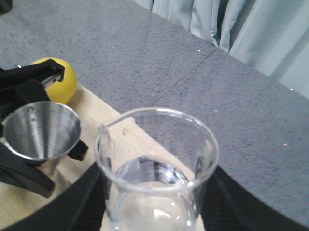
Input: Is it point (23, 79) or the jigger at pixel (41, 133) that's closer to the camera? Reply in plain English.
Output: Measured from the camera, the closer of point (23, 79) and the jigger at pixel (41, 133) is the jigger at pixel (41, 133).
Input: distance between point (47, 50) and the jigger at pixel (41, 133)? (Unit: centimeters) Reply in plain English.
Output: The straight-line distance between point (47, 50) and the jigger at pixel (41, 133) is 30.4 centimeters.
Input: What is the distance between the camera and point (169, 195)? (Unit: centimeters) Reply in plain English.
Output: From the lens, point (169, 195) is about 13.0 centimeters away.
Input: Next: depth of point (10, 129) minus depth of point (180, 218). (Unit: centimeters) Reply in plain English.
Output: From the viewpoint, point (10, 129) is farther than point (180, 218) by approximately 2.8 centimeters.
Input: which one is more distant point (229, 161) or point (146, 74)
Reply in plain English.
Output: Depth comparison of point (229, 161) and point (146, 74): the farther is point (146, 74).
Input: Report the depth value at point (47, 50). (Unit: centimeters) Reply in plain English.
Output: The image puts point (47, 50) at a depth of 42.3 centimeters.
